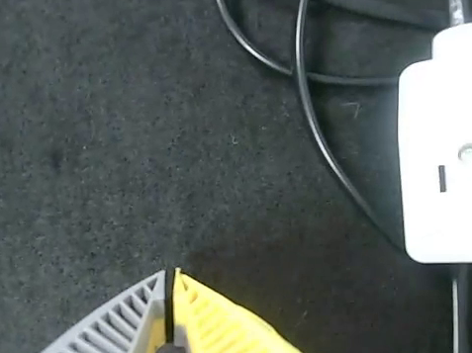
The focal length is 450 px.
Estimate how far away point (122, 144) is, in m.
0.14
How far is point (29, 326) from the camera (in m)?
0.14
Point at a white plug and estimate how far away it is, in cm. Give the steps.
Position in the image: (459, 96)
Opposite edges: (459, 26), (459, 262)
Apparent size = 262 − 26 = 236 px
Real size ≈ 6.1 cm
Depth = focal length × real size ÷ apparent size = 450 × 6.1 ÷ 236 = 11.6 cm
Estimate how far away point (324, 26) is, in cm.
13.2
